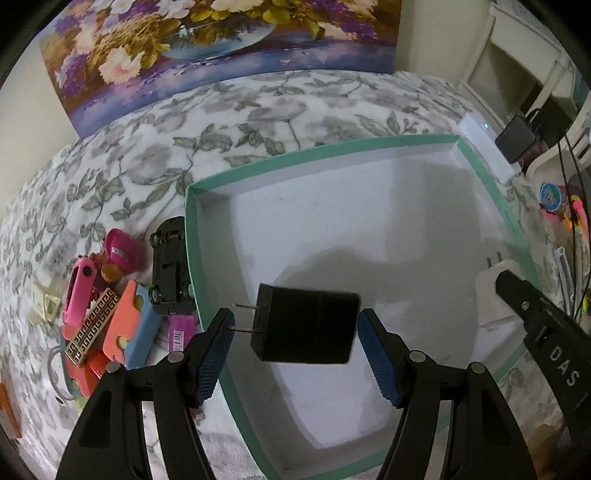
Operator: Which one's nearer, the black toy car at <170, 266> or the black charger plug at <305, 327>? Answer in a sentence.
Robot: Comparing the black toy car at <170, 266> with the black charger plug at <305, 327>, the nearer to the camera is the black charger plug.
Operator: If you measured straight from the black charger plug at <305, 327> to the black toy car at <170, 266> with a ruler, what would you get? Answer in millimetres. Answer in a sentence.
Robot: Measured in 3D, the distance from the black charger plug at <305, 327> to the black toy car at <170, 266> is 103 millimetres.
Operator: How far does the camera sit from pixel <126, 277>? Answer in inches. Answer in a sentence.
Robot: In camera coordinates, pixel <126, 277> has a depth of 6.4 inches.
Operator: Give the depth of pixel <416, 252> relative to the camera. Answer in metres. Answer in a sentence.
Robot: The depth of pixel <416, 252> is 0.167 metres.
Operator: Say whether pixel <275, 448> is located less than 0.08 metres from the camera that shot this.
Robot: no
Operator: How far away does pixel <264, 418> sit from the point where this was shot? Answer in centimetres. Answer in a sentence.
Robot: In this image, the depth of pixel <264, 418> is roughly 12.8 centimetres.
